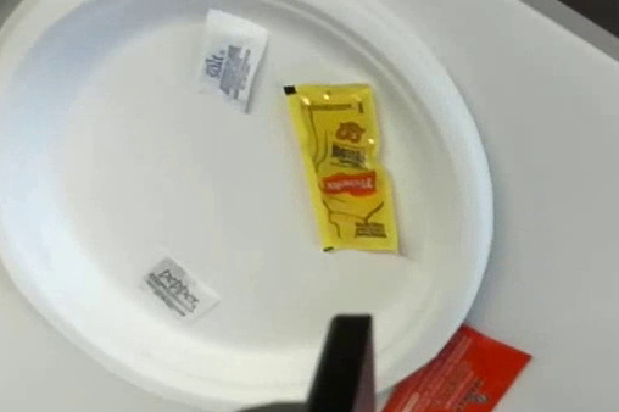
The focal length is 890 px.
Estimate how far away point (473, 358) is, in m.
0.43
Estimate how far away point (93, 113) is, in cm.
38.6
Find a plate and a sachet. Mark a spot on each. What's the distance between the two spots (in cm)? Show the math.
Plate: at (95, 170), depth ≈ 39.9 cm
Sachet: at (345, 170), depth ≈ 38.5 cm
Difference across the image ≈ 11.3 cm
Depth difference = 39.9 − 38.5 = 1.4 cm
Total distance = √(difference across the image² + depth difference²) = √(11.3² + 1.4²) = 11.4 cm
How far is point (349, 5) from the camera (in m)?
0.34
